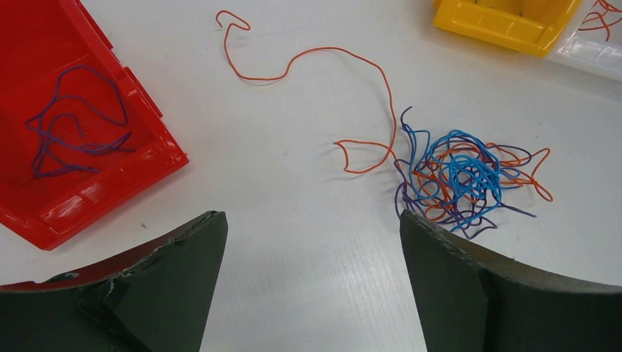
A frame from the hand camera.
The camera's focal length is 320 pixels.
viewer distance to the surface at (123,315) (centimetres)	7.1
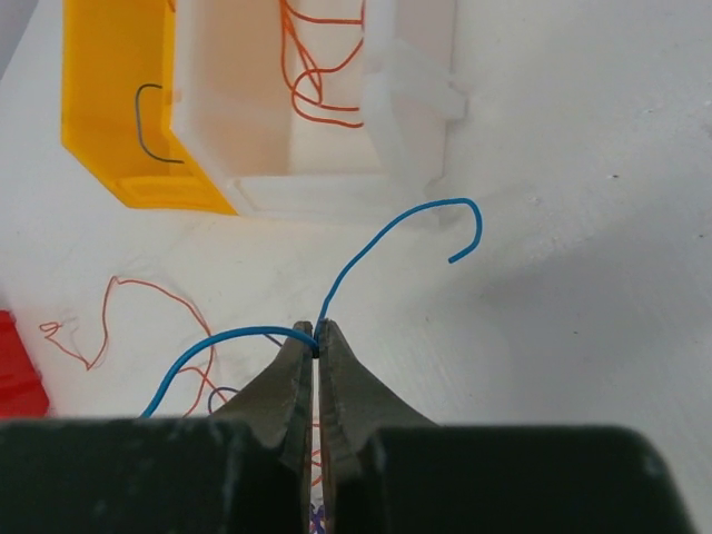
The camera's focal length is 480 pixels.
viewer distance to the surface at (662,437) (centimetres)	19.0
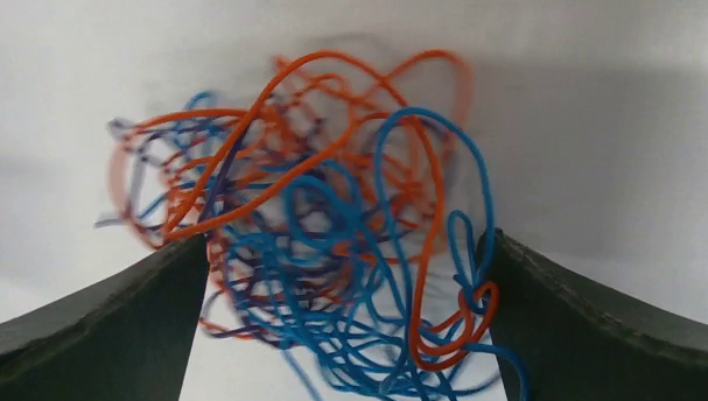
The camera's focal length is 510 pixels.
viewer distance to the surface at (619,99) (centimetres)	12.7
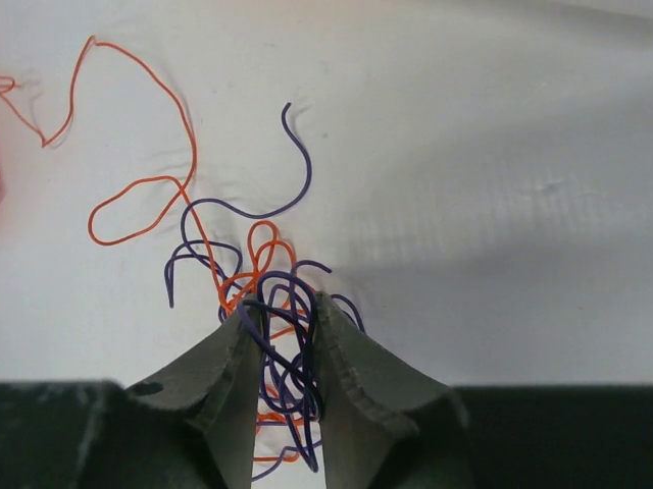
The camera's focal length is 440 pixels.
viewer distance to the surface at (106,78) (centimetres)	28.8
